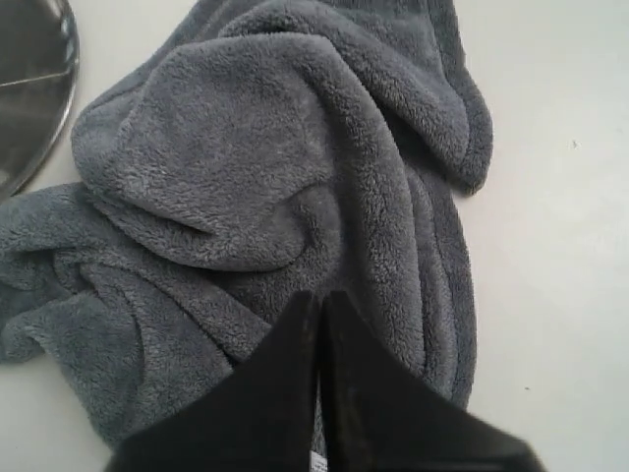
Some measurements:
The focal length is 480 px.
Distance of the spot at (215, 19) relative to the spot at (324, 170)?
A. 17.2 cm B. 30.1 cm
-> A
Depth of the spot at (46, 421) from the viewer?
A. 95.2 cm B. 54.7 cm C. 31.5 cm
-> C
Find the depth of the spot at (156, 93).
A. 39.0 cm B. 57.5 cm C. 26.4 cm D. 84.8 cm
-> C
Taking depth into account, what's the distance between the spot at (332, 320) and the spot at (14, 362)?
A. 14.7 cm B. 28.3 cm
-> B
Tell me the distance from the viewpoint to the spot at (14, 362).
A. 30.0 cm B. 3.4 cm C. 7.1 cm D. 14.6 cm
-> A
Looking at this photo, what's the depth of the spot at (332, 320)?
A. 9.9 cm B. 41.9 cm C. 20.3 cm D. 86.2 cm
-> A
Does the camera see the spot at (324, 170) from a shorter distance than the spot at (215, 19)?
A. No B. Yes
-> B
